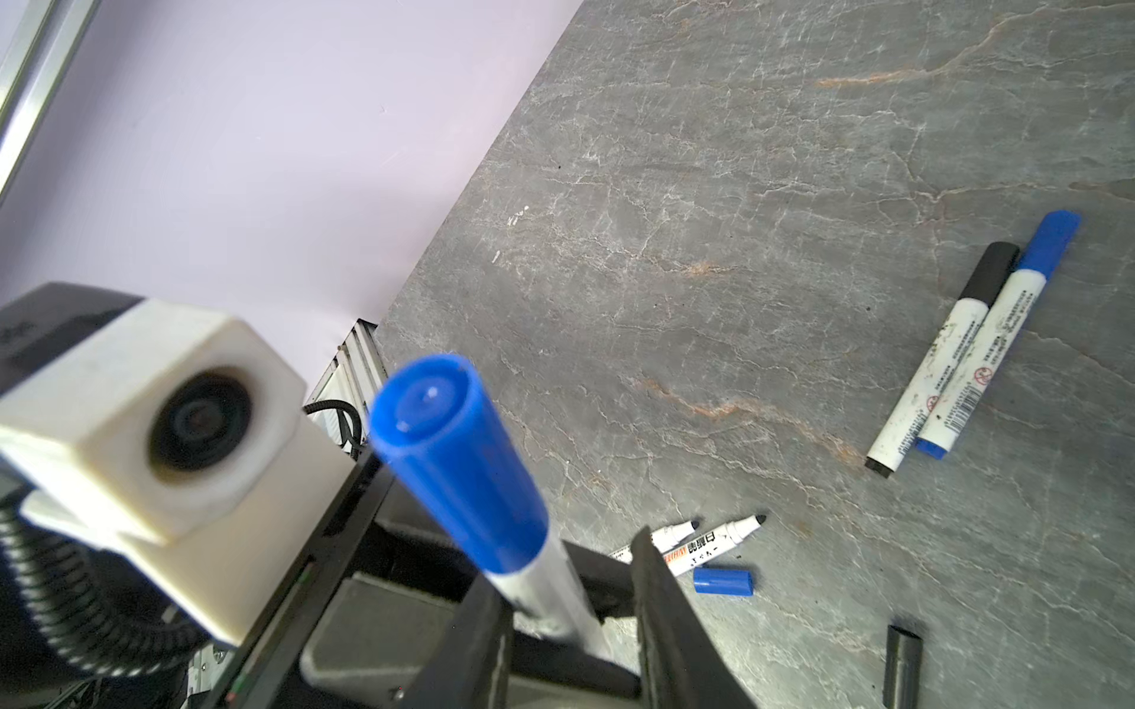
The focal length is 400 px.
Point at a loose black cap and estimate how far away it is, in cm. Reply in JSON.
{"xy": [902, 666], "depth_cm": 19.3}
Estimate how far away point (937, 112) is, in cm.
26.5
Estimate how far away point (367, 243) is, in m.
0.616
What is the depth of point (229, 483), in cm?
8.0
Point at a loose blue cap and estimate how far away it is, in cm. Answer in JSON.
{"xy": [723, 581], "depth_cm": 24.8}
